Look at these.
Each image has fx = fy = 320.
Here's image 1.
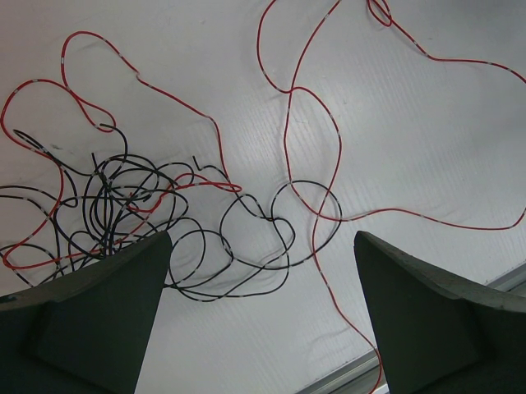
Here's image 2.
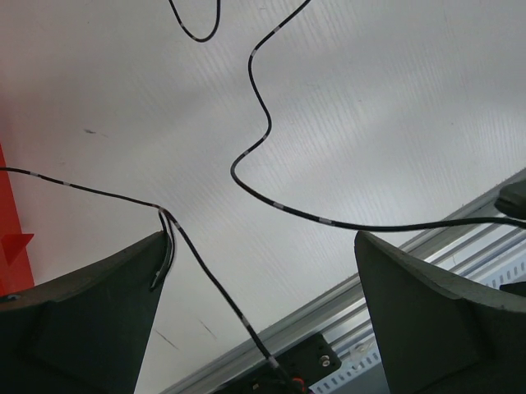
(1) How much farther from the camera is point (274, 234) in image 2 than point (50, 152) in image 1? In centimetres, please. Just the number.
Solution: 9.5
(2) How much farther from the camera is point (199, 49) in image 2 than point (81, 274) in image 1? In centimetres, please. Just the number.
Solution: 13.8
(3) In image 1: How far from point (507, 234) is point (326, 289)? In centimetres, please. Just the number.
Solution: 17.8
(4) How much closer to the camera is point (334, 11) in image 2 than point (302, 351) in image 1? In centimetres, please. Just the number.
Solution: 3.7
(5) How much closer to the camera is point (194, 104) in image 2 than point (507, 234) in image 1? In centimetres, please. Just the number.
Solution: 4.6
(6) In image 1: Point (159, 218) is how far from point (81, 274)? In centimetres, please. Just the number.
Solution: 14.8
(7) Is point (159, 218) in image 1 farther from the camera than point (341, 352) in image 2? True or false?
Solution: False.
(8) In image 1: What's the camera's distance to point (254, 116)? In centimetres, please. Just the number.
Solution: 23.8
